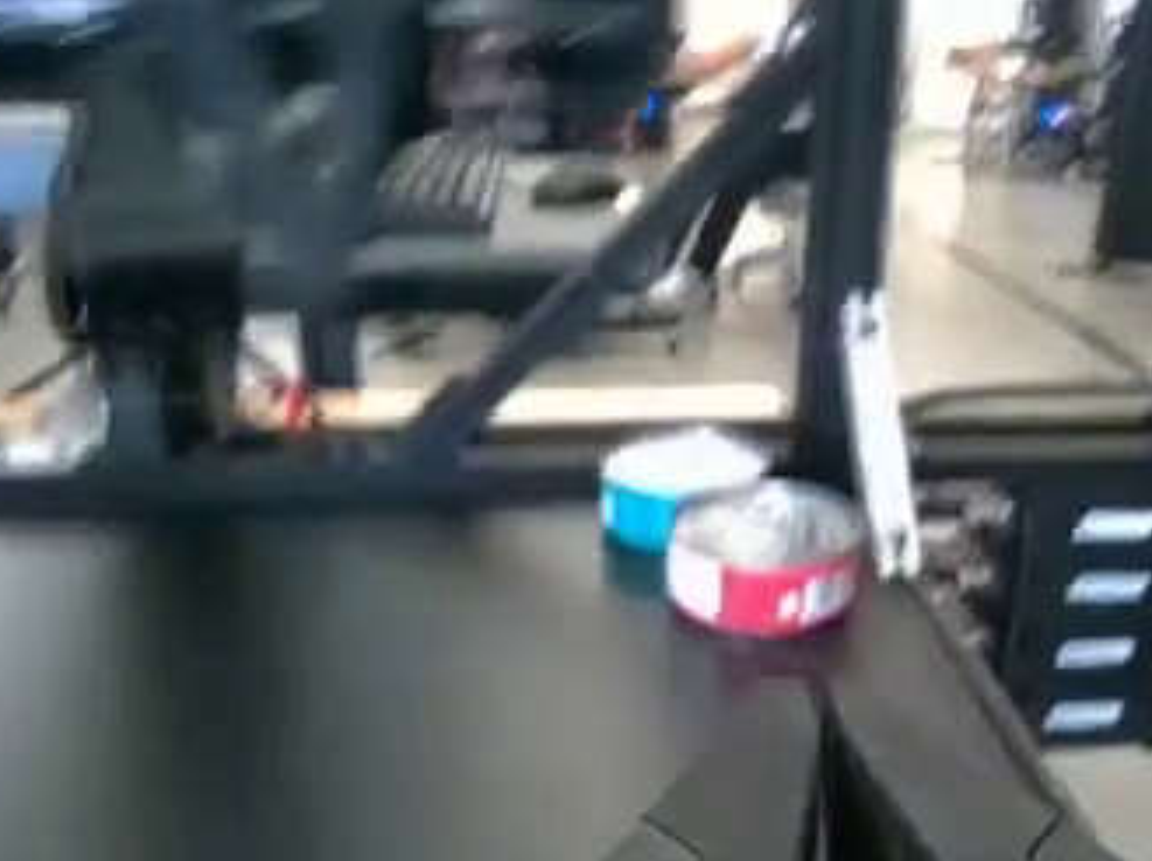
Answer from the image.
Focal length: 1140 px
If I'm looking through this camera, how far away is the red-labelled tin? Roughly 48.3 cm
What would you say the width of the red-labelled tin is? Roughly 8.4 cm
